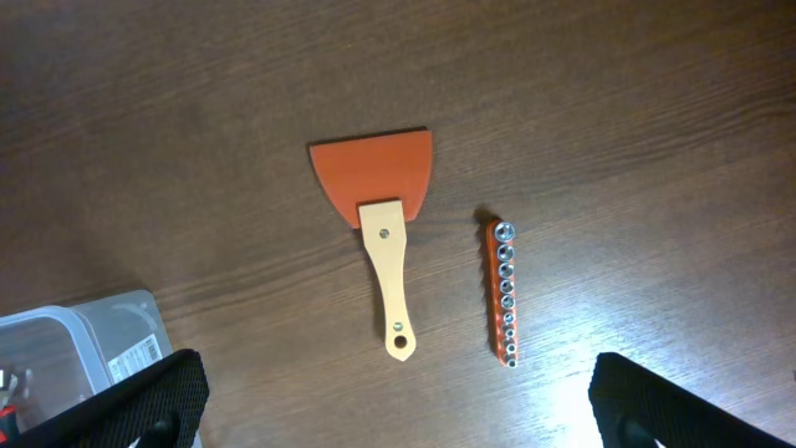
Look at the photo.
<question>how far r the fingers from the orange scraper @ (x=374, y=168)</question>
<answer>about 0.242 m</answer>
